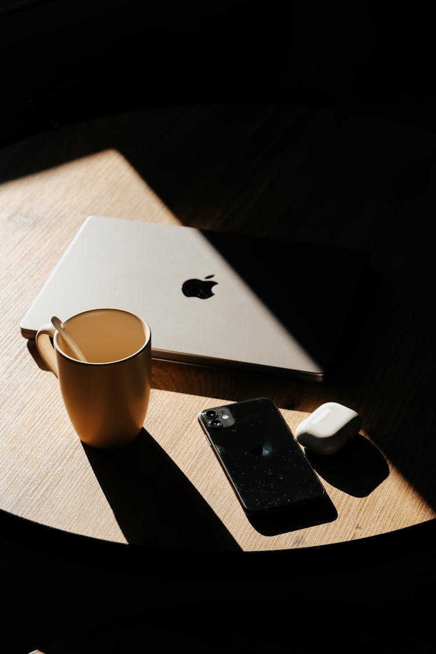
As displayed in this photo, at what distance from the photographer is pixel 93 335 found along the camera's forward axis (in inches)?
31.8

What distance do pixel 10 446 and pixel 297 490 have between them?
0.33 meters

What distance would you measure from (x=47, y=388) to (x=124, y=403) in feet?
0.57

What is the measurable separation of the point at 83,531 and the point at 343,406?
327 millimetres

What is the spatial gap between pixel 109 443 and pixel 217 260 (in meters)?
0.36

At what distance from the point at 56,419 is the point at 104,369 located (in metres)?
0.16

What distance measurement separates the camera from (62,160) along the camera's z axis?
4.45 ft

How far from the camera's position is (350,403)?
0.88 meters

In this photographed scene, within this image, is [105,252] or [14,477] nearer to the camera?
[14,477]

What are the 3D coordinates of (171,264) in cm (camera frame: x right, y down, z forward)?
(-7, -9, 105)

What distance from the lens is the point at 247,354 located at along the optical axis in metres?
0.91

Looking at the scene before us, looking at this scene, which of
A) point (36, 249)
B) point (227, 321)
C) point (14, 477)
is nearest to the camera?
point (14, 477)

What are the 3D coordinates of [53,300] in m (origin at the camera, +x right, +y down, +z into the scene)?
(-0.23, -0.04, 0.99)

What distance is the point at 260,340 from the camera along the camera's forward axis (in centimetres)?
93

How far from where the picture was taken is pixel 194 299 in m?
0.99

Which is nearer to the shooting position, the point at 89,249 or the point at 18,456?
the point at 18,456

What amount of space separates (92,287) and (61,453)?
0.29 m

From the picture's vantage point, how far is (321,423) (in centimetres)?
81

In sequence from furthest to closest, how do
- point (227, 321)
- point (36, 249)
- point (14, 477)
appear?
point (36, 249)
point (227, 321)
point (14, 477)

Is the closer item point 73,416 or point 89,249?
point 73,416

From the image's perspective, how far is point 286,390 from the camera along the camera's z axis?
2.94 ft

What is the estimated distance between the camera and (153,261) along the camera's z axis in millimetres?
1063

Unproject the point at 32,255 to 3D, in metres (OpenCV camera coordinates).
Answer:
(-0.29, -0.11, 1.11)
